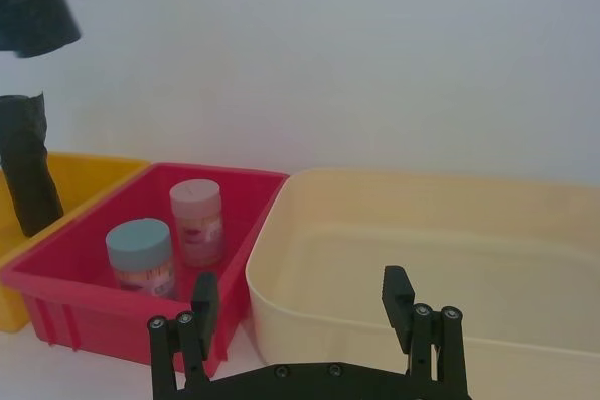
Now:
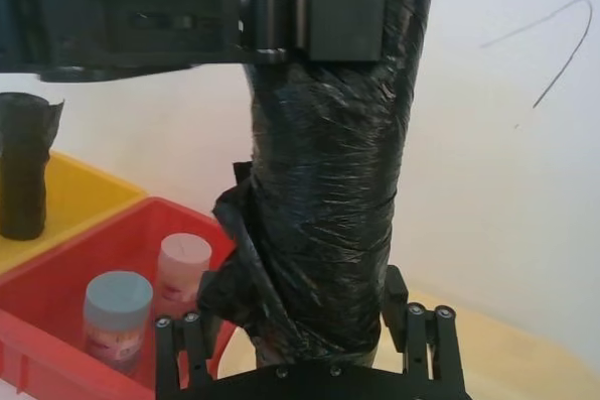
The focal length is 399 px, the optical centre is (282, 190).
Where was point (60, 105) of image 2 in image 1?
[40, 96]
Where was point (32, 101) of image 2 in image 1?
[12, 98]
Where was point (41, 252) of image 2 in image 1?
[60, 226]
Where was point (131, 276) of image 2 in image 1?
[145, 221]
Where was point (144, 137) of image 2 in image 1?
[132, 114]
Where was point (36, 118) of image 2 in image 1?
[20, 112]
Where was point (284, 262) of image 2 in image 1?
moved
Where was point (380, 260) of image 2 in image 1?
moved
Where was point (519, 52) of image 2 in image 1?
out of view
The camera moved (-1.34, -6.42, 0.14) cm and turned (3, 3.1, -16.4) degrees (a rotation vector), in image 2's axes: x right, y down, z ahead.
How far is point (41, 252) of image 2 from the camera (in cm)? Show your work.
In image 1: (60, 226)
Lens distortion: small
Corrected for the turn = (60, 226) rotated by (-3, -3.1, 16.4) degrees = (26, 179)
Disparity in y = 179 - 252 = -73 px
Pixels from centre = 179 - 190 = -11 px
Depth = (focal length × move down - pixels from centre × move ahead) / disparity = (399 × (-6.42) - (-11) × 0.14) / (-73) = (-2561.58 - (-1.54)) / (-73) = -2560.04 / (-73) = 35.1 cm
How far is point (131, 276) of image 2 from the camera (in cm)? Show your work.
In image 1: (145, 221)
Lens distortion: small
Corrected for the turn = (145, 221) rotated by (-3, -3.1, 16.4) degrees = (114, 199)
Disparity in y = 199 - 276 = -77 px
Pixels from centre = 199 - 190 = 9 px
Depth = (focal length × move down - pixels from centre × move ahead) / disparity = (399 × (-6.42) - 9 × 0.14) / (-77) = (-2561.58 - 1.26) / (-77) = -2562.84 / (-77) = 33.3 cm
